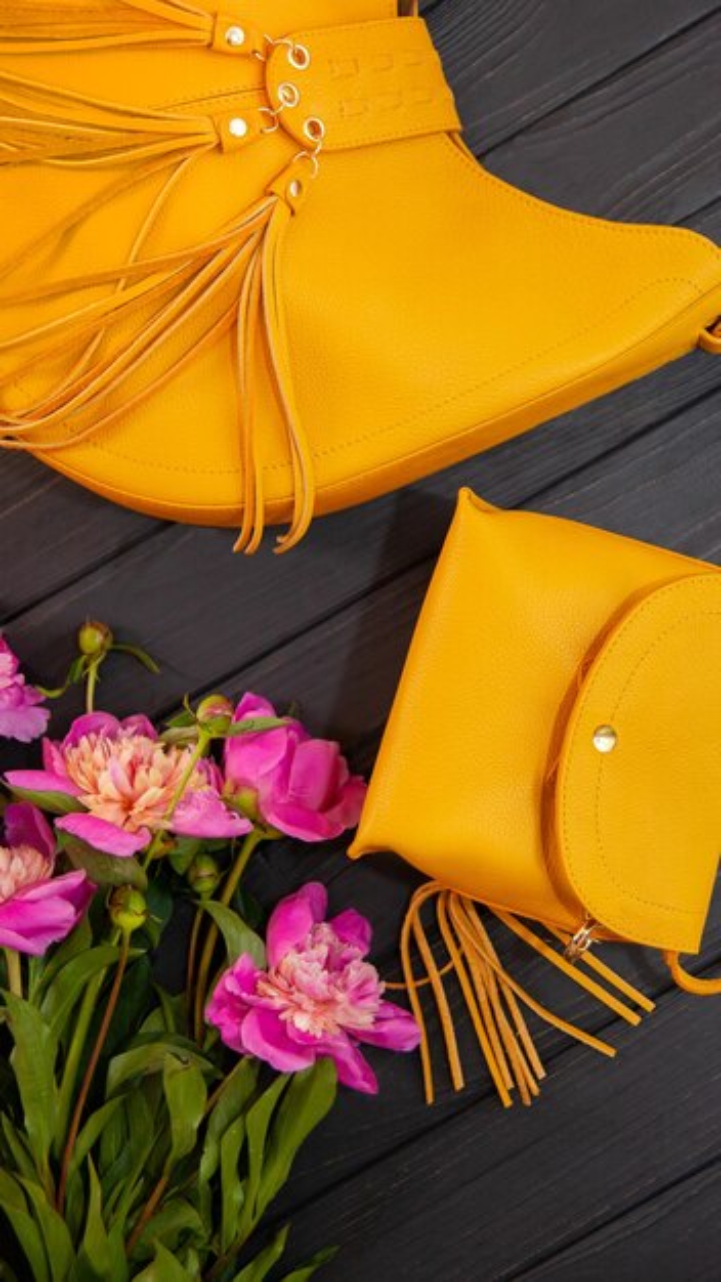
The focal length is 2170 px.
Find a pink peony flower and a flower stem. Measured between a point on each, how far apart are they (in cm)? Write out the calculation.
Pink peony flower: pixel (312, 994), depth ~ 115.0 cm
Flower stem: pixel (91, 1072), depth ~ 116.1 cm
Gap across the image ~ 12.6 cm
Depth gap = 116.1 - 115.0 = 1.1 cm
Distance = sqrt(gap across the image**2 + depth gap**2) = sqrt(12.6**2 + 1.1**2) = 12.6 cm
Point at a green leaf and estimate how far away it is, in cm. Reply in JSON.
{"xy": [259, 1147], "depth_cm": 117.5}
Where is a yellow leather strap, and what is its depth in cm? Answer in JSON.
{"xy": [361, 84], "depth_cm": 108.9}
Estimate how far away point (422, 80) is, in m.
1.109
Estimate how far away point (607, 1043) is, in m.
1.266
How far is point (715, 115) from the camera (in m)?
1.189
